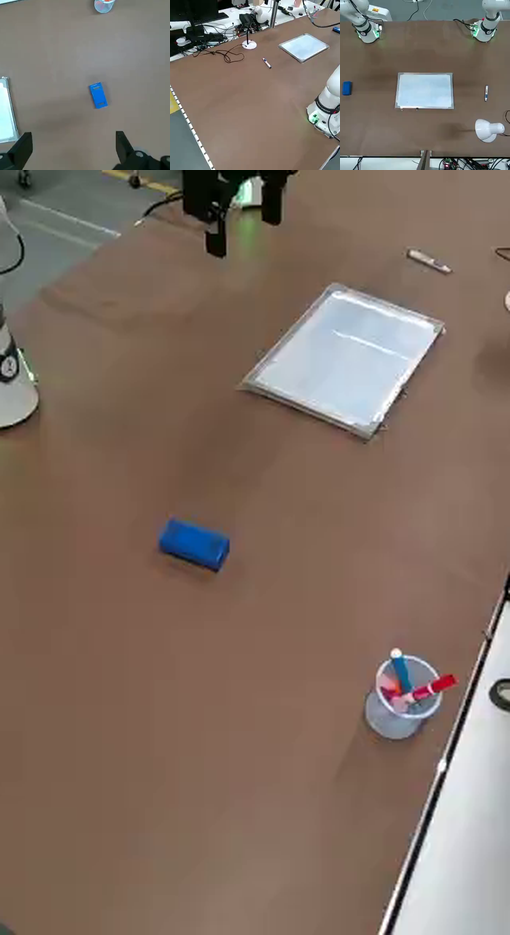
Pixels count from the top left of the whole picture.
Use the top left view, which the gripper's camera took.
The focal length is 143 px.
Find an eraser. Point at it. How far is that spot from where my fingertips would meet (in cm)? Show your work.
Where the fingertips would meet: pixel (75, 132), depth: about 15.6 cm
Eraser: pixel (98, 95), depth: about 62.2 cm
Ahead = object depth - fingertip depth = 62.2 - 15.6 = 46.6 cm
Right of the fingertips: about 7.4 cm
Down from the fingertips: about 0.3 cm
Total distance = sqrt(ahead^2 + right^2 + down^2) = sqrt(46.6^2 + 7.4^2 + 0.3^2) = 47.2 cm
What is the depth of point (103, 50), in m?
0.641
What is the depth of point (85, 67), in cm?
64.7
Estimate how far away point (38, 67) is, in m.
0.651
